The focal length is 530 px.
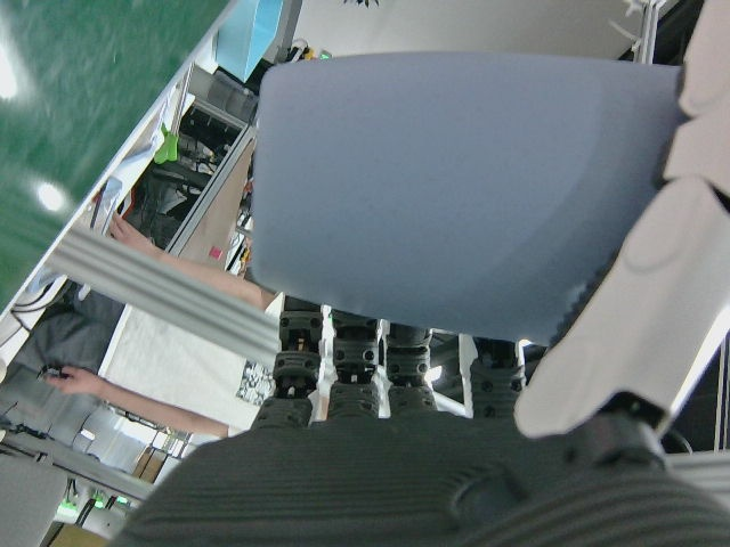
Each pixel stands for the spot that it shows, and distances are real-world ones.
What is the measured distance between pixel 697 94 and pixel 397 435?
80mm

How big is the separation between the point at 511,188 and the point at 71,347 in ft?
4.892

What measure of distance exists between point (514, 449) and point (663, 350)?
0.027m

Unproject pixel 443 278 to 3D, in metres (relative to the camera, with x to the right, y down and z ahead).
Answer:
(0.017, 0.000, 0.120)

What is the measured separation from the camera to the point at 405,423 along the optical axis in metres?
0.096

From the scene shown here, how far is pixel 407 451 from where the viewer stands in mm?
89

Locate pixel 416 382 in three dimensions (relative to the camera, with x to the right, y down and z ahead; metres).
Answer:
(0.020, 0.041, 0.206)

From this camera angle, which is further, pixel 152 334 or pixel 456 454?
pixel 152 334

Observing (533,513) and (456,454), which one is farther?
(456,454)

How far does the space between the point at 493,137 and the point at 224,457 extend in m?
0.079

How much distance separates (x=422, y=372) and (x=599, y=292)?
13.0cm

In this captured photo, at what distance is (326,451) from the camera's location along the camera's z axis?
0.090 meters

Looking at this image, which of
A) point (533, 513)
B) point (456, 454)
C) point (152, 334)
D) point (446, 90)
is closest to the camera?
point (533, 513)

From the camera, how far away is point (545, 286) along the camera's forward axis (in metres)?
0.115

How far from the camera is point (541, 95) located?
104mm

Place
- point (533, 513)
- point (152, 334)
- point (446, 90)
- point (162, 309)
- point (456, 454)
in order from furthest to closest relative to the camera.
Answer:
point (152, 334) → point (162, 309) → point (446, 90) → point (456, 454) → point (533, 513)

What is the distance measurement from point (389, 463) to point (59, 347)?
149.6cm

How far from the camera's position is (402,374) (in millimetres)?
206

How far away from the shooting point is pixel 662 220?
0.078 meters

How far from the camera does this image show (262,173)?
0.129 meters

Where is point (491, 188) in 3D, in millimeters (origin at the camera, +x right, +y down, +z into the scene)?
(25, -18, 108)

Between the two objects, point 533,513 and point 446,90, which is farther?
point 446,90

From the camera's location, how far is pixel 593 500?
0.063 meters
